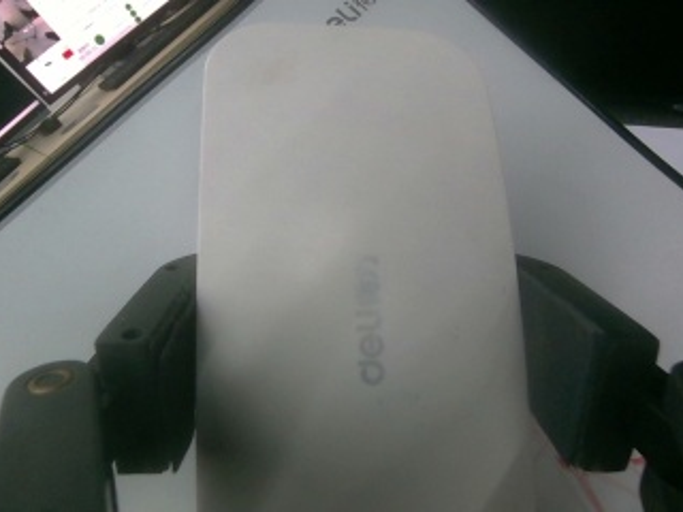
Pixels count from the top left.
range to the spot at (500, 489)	3 inches
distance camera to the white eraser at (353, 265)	3 inches
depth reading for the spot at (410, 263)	3 inches
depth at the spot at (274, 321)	3 inches
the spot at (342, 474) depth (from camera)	3 inches
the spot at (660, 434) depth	3 inches
